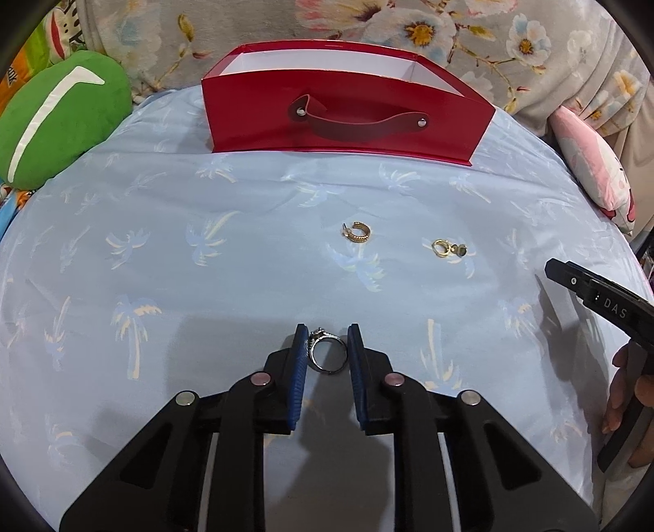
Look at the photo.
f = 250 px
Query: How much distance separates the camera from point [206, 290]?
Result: It's about 13.9 cm away.
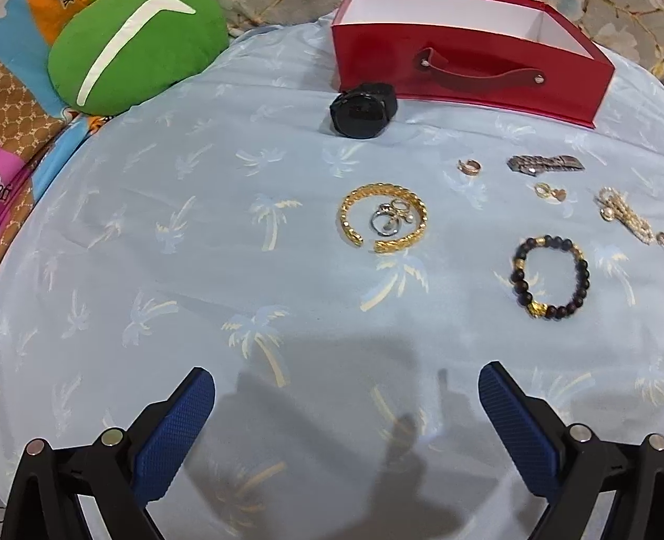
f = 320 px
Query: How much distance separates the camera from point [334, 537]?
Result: It's about 11.8 cm away.
